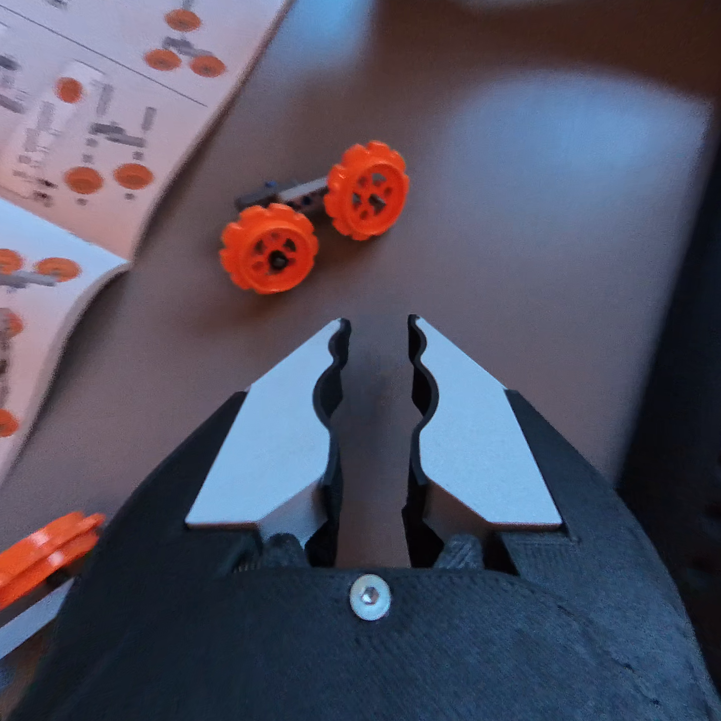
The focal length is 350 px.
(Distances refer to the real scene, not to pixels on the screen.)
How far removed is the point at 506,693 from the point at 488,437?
0.045 meters

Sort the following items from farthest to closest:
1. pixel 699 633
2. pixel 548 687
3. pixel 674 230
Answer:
pixel 674 230, pixel 699 633, pixel 548 687

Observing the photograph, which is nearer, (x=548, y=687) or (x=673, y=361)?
(x=548, y=687)

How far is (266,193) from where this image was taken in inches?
6.29

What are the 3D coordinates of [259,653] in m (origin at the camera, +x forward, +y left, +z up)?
(0.047, 0.013, -0.037)

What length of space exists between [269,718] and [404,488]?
123 millimetres

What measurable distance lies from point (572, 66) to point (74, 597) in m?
0.276

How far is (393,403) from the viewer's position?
0.163 meters

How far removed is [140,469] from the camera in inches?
6.35

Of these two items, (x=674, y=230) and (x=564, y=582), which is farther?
(x=674, y=230)

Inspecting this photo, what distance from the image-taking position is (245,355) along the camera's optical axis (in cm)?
16.5

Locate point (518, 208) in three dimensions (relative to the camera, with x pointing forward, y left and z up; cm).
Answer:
(17.1, -8.0, 7.7)

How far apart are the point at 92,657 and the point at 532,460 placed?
0.079 meters

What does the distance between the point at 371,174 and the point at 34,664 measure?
0.805 ft

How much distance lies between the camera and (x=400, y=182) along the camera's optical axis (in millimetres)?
149

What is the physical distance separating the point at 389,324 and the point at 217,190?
0.345ft

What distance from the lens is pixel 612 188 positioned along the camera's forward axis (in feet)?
0.561

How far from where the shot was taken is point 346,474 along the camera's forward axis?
16.1 cm

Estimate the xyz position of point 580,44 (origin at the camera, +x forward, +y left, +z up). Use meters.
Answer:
(0.177, -0.118, 0.170)

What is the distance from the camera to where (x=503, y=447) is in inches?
3.02

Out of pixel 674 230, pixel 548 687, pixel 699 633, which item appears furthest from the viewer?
pixel 674 230

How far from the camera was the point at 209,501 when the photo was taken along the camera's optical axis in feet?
0.229
